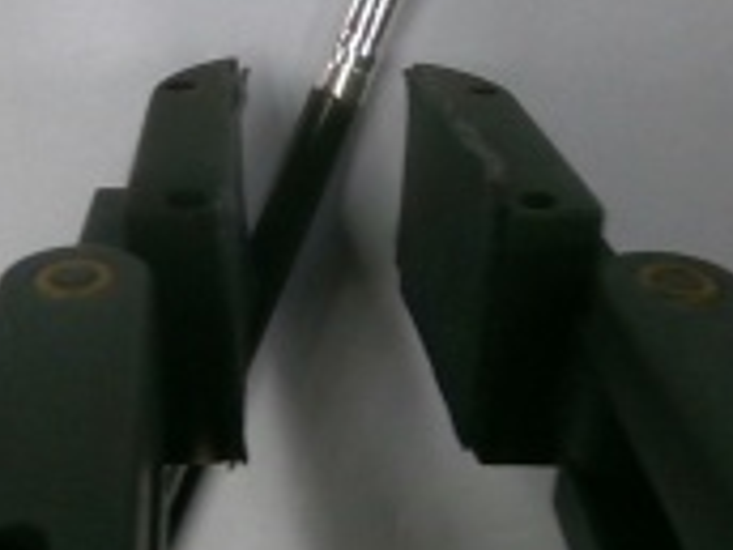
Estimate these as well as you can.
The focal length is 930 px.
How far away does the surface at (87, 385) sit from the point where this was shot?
Roughly 6.1 centimeters.
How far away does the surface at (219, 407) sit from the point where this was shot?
Roughly 8.0 centimeters.
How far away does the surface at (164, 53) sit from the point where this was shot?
Roughly 10.5 centimeters.
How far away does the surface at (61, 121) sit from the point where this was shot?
Roughly 10.7 centimeters.
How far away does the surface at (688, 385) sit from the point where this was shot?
Roughly 6.4 centimeters.
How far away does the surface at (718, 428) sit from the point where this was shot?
Roughly 6.0 centimeters.
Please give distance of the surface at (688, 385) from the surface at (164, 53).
Roughly 6.9 centimeters.
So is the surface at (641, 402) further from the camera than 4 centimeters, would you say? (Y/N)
Y.
